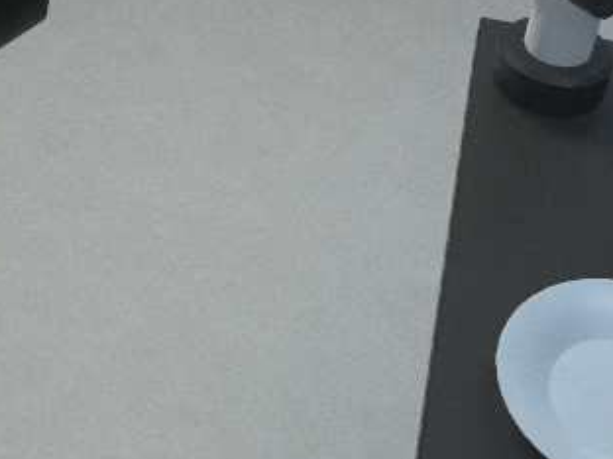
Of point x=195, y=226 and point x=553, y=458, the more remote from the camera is point x=195, y=226.
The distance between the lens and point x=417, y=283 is 1692 millimetres.
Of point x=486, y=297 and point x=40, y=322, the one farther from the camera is point x=40, y=322.
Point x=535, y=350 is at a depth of 627 millimetres.
